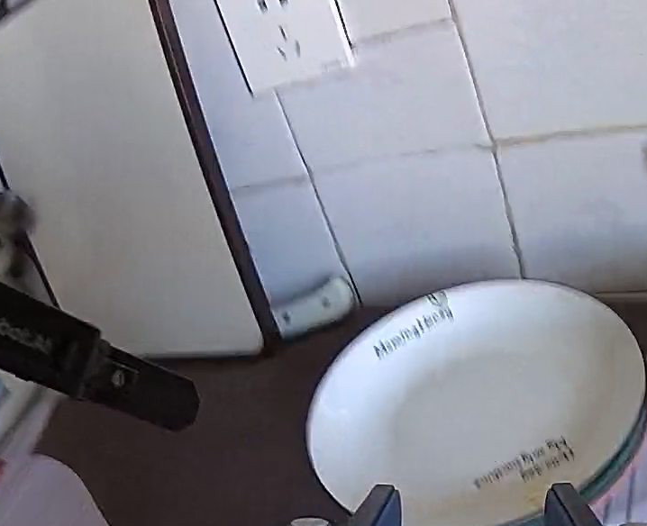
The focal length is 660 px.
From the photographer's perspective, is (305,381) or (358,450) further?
(305,381)

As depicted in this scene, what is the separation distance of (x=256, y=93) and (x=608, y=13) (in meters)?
0.260

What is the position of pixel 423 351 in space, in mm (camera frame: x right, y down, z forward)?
(67, 60, 446)

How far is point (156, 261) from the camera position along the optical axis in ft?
1.874

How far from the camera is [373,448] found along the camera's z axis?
0.394 metres

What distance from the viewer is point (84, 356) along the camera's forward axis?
0.169 metres

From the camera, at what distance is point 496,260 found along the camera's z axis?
50.3 cm

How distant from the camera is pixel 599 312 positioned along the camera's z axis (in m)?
0.379

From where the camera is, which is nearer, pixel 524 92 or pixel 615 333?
pixel 615 333

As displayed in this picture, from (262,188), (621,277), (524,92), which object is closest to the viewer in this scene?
(524,92)

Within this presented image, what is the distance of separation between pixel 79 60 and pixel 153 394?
0.408 metres

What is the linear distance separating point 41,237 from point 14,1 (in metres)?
0.230

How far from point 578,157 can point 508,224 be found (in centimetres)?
7.9

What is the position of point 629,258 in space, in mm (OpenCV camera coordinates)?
(221, -7, 452)

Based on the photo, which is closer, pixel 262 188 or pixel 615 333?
pixel 615 333

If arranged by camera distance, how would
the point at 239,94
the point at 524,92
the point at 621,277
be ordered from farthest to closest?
the point at 239,94 → the point at 621,277 → the point at 524,92

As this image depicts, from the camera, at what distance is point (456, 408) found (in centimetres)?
41.1

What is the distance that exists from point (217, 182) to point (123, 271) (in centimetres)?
15.1

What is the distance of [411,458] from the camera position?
384 mm

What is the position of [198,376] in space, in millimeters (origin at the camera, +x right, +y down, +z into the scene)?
(-112, 96, 578)

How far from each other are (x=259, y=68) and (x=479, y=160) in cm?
17.4

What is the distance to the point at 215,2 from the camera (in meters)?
0.464

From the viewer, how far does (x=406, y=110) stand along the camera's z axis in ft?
1.511
